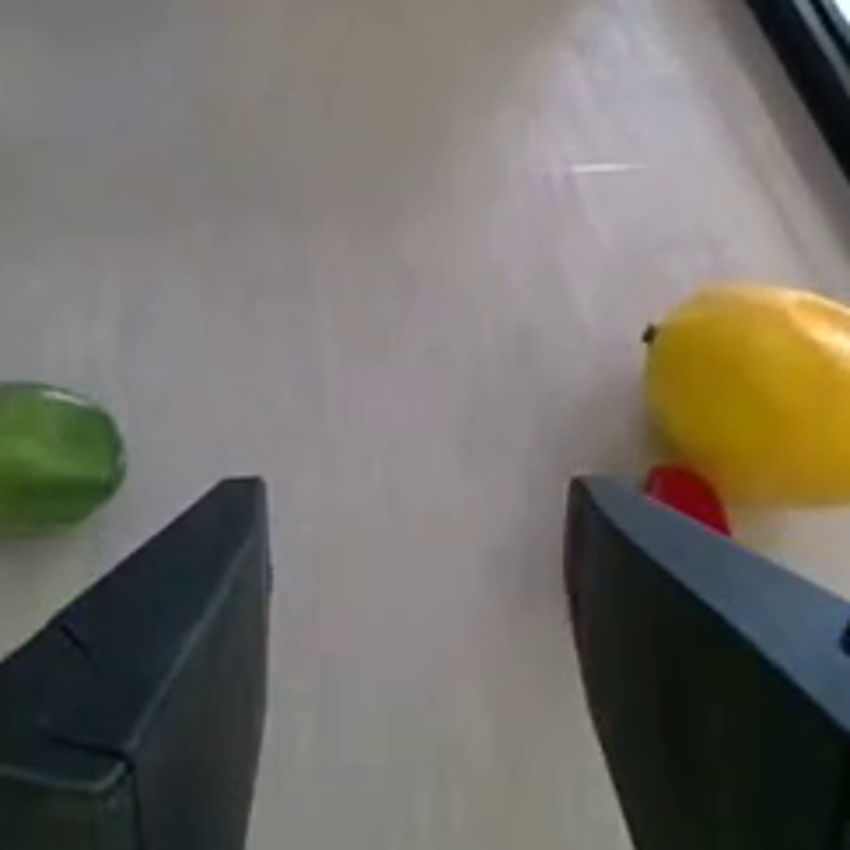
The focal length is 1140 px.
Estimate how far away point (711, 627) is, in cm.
7.6
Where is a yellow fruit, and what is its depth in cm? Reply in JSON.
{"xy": [781, 379], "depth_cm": 26.8}
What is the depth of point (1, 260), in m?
0.283
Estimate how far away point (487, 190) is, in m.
0.339
